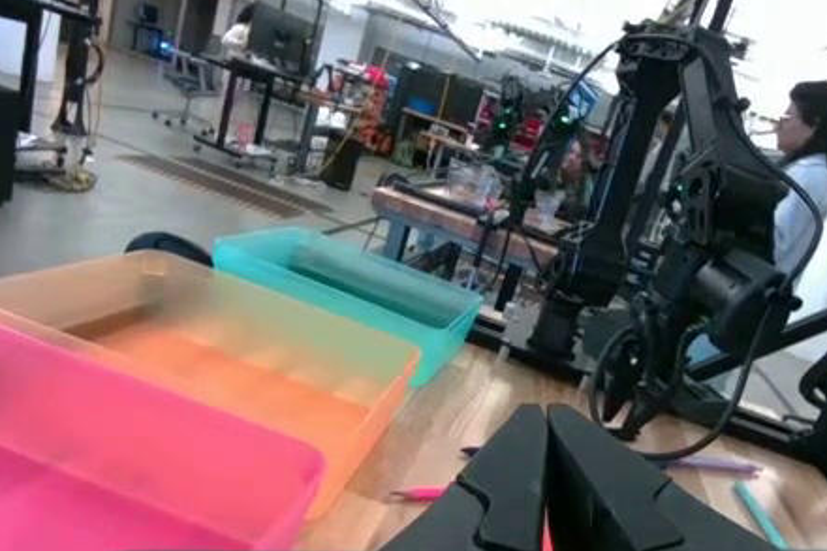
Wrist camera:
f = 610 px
Prompt: Teleop check — nudging the hand 9 centimetres forward, would it still be short of the pink bin at pixel (66, 467)? (Y/N)
Response: Y.

Prompt: left or right to line up w/ the pink bin at pixel (66, 467)?
Response: Left.

Prompt: Along the gripper frame's vertical axis, how far is the pink bin at pixel (66, 467) from where the gripper points (cm)? A rough figure will do. Spell it out.
Response: Down by thirteen centimetres.

